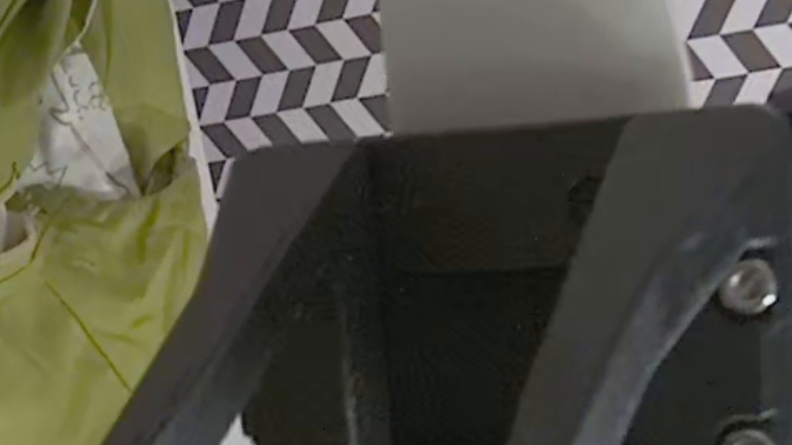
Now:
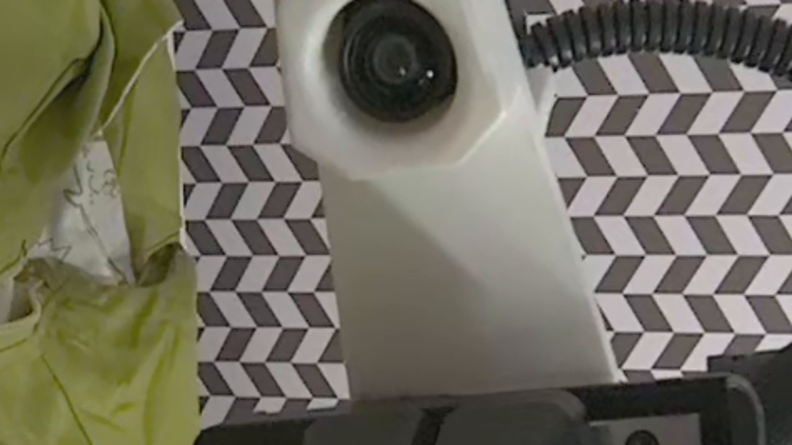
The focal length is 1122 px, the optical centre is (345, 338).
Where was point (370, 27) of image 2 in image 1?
moved
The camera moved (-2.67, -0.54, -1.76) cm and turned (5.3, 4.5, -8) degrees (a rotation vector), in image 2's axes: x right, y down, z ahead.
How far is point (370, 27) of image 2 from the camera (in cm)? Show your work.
Same point in image 1: it moved, so can't triangulate
Depth ≈ 18.7 cm
